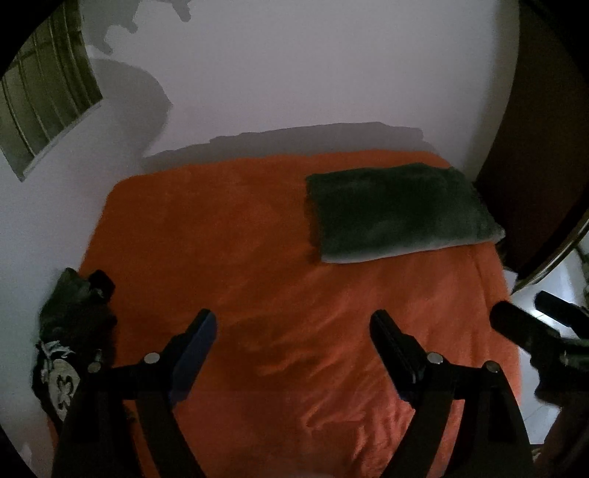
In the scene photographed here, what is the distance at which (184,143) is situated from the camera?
838mm

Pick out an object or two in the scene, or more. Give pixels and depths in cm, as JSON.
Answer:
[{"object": "folded dark green garment", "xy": [401, 212], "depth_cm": 52.3}, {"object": "orange bed cover", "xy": [257, 293], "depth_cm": 48.6}]

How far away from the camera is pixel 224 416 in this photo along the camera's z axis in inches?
13.50

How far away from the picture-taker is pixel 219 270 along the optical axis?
0.526 meters

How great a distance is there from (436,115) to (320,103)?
51.1cm

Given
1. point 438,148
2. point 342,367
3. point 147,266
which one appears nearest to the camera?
point 342,367

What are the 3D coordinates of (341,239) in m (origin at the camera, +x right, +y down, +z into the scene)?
(0.110, -0.018, 0.504)

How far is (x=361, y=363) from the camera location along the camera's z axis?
0.388 meters

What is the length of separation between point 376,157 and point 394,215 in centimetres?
35.0

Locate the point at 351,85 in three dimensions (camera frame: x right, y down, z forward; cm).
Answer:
(21.4, -59.2, 65.4)

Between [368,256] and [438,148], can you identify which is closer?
[368,256]

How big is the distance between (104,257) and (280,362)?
2.142 feet

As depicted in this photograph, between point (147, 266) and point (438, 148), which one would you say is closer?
point (147, 266)

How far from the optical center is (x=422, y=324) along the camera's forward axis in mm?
410

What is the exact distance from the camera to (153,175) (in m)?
0.772

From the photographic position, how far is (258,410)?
351 millimetres

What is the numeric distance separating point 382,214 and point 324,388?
16.35 inches

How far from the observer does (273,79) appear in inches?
25.26
